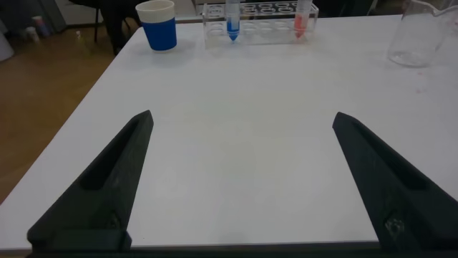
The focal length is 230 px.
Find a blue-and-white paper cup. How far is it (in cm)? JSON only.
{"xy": [159, 34], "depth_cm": 47.3}
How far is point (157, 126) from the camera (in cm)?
33.1
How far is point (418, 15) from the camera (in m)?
0.371
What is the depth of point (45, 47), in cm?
238.6
